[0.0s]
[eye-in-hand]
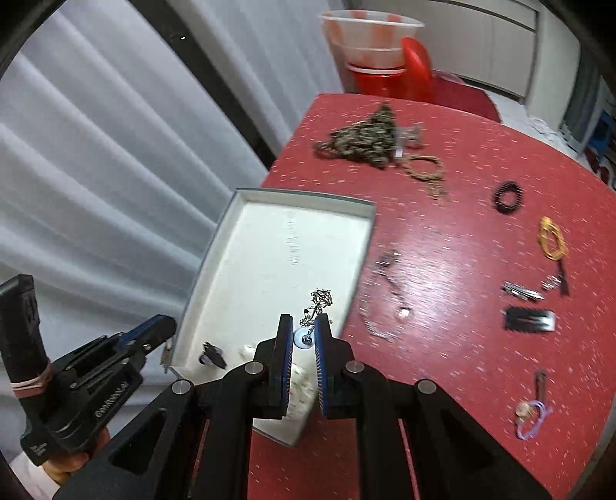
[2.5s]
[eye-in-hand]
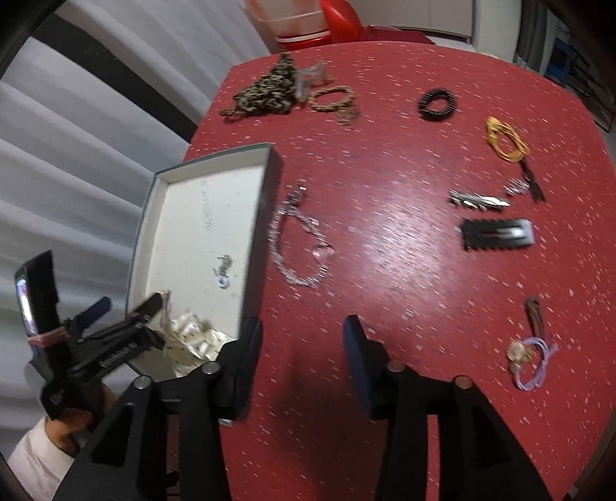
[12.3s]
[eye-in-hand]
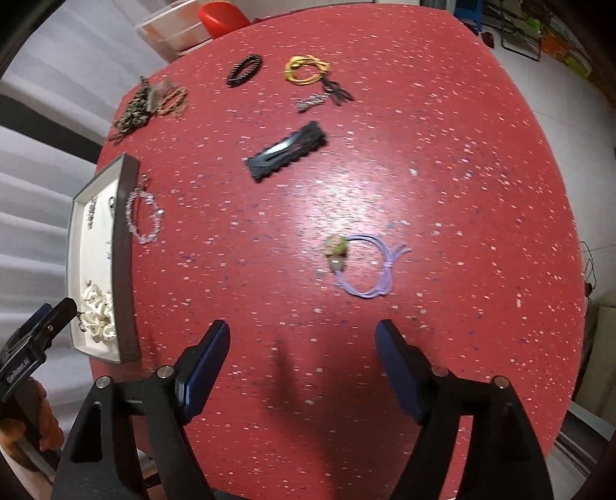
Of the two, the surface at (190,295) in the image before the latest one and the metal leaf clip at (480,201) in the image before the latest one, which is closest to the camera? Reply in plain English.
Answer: Closer: the metal leaf clip at (480,201) in the image before the latest one
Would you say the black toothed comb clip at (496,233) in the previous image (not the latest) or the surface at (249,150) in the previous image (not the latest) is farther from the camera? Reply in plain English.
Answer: I think the surface at (249,150) in the previous image (not the latest).
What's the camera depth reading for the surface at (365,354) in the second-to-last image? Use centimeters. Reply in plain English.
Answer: Around 8.0 cm.
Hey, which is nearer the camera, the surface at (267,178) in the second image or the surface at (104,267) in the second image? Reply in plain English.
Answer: The surface at (267,178) in the second image is nearer the lens.
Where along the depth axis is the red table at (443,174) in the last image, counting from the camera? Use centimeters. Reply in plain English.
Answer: Looks like 17.5 cm.
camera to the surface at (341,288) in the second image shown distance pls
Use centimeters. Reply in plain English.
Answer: 20.9 cm or so.
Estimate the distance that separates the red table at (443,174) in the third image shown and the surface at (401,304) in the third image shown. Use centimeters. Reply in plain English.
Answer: They're about 12.3 cm apart.
